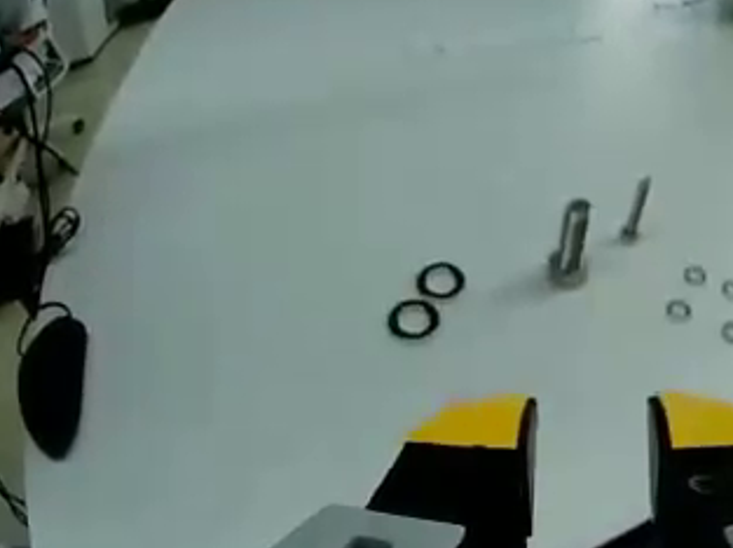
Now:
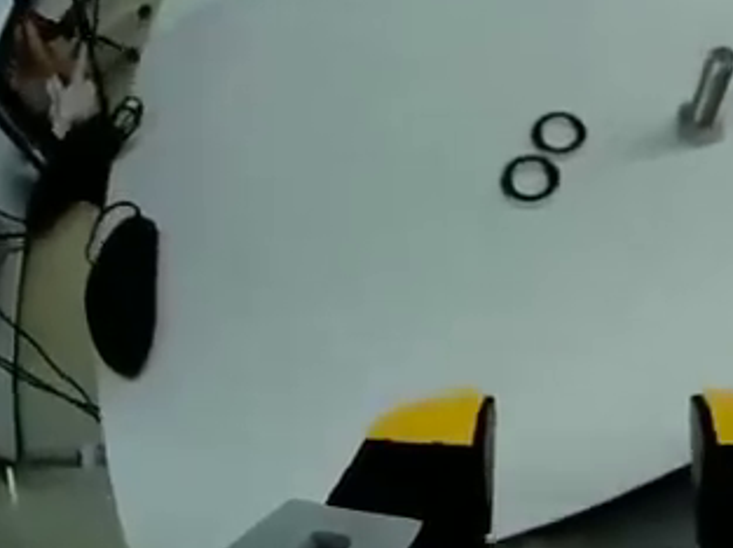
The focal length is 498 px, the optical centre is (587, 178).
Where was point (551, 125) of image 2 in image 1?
[434, 274]
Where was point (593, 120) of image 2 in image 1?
[471, 270]
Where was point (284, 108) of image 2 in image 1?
[204, 243]
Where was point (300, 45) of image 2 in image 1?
[221, 188]
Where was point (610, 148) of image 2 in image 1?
[486, 294]
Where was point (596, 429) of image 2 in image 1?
hidden
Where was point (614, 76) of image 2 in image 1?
[493, 229]
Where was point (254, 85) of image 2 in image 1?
[179, 218]
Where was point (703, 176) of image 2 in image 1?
[571, 315]
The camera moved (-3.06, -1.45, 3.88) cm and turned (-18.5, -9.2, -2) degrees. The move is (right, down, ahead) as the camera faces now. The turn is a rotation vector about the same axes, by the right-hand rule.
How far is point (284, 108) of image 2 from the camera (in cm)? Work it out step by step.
Same point in image 1: (204, 243)
Lens distortion: too large to triangulate
Estimated depth ≈ 32.0 cm
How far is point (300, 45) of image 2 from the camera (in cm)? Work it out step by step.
Same point in image 1: (221, 188)
Lens distortion: too large to triangulate
Estimated depth ≈ 35.8 cm
